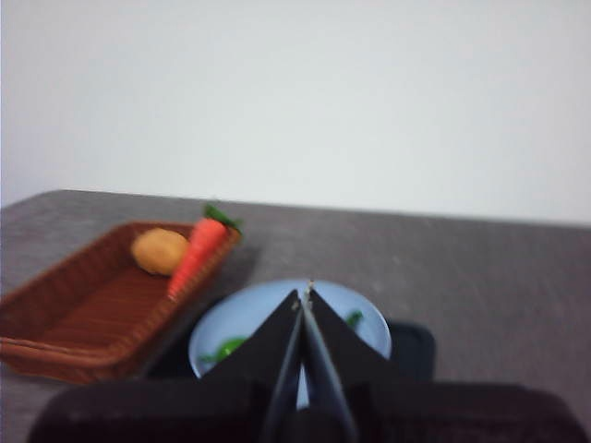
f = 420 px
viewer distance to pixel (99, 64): 82.5 centimetres
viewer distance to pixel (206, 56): 76.6 centimetres
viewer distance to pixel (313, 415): 7.8 centimetres
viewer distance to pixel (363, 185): 78.7 centimetres
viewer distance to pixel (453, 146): 71.5 centimetres
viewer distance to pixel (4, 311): 43.1 centimetres
